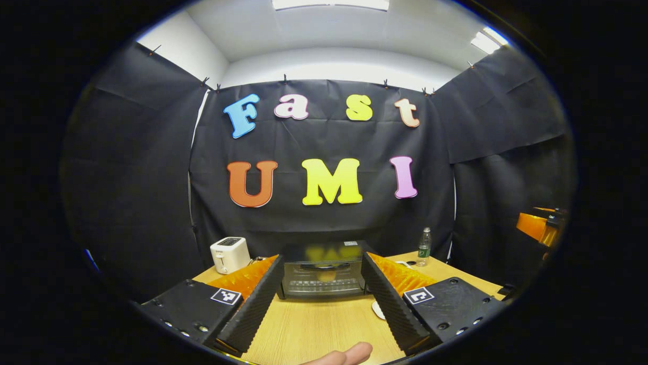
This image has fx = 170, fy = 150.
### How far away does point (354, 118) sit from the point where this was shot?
99.9 cm.

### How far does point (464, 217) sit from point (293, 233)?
108.9 cm.

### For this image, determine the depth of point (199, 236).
74.7 cm.

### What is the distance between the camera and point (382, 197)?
90.3 cm.

